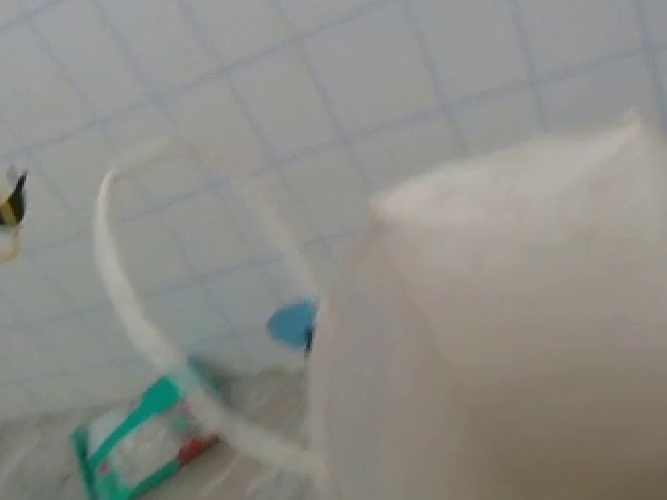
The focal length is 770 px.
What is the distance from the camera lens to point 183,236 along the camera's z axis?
2.218 feet

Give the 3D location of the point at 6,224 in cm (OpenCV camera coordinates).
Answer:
(-30.6, -2.4, 71.1)

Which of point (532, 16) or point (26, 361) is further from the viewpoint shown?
point (26, 361)

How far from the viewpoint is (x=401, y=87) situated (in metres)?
0.550

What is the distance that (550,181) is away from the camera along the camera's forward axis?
308 millimetres

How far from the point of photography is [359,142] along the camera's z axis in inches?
22.95

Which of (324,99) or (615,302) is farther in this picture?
(324,99)

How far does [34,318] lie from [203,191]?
10.92 inches

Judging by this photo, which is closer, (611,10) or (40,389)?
(611,10)

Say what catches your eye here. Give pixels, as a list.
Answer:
- rope handle [146,338]

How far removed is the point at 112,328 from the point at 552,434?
50.0 centimetres

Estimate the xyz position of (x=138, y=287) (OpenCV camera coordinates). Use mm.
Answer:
(-186, 36, 726)

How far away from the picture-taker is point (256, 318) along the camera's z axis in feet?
2.361

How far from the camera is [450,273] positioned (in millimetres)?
343

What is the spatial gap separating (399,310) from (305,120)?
0.284 m

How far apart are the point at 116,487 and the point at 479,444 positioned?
1.284ft

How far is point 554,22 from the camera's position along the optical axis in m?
0.501

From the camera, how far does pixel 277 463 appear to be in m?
0.592
